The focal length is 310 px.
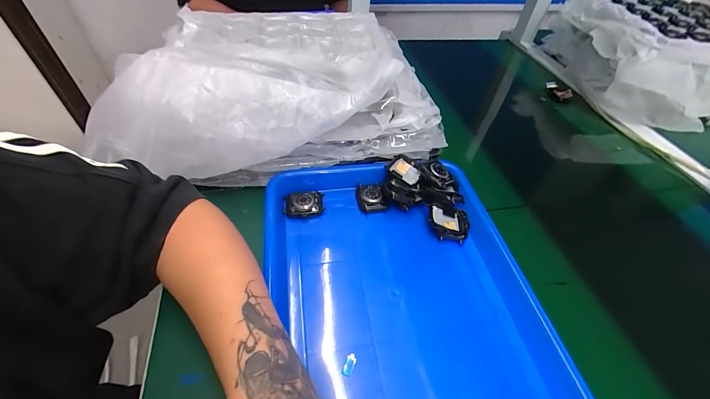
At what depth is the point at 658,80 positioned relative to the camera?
532 millimetres

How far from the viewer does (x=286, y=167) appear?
1.277 feet

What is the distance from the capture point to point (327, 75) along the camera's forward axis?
35.3cm

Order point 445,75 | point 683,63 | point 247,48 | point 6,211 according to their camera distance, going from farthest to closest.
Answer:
1. point 445,75
2. point 683,63
3. point 247,48
4. point 6,211

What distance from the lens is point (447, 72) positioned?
85.5 centimetres

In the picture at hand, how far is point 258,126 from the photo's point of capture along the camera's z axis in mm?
329

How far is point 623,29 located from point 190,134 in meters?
0.719

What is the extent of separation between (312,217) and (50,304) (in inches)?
9.13

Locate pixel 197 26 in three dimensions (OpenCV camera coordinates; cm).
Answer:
(-23.7, -25.9, 46.8)

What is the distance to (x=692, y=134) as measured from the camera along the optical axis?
1.868ft

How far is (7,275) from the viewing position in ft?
0.665

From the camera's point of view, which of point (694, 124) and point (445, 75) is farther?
point (445, 75)

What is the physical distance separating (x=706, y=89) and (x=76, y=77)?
5.397ft

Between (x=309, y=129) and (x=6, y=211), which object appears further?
(x=309, y=129)

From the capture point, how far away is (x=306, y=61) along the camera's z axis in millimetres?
373

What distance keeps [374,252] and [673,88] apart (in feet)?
2.022

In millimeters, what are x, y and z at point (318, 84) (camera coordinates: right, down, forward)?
(-40, -127, 344)

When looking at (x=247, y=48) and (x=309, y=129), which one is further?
(x=247, y=48)

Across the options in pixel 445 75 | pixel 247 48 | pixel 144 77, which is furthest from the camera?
pixel 445 75

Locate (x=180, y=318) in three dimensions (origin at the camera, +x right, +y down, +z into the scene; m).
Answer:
(-0.152, 0.104, 0.272)

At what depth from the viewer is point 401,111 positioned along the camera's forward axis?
384 mm

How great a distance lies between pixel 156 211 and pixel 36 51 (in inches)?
42.50

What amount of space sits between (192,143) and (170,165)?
1.41 inches
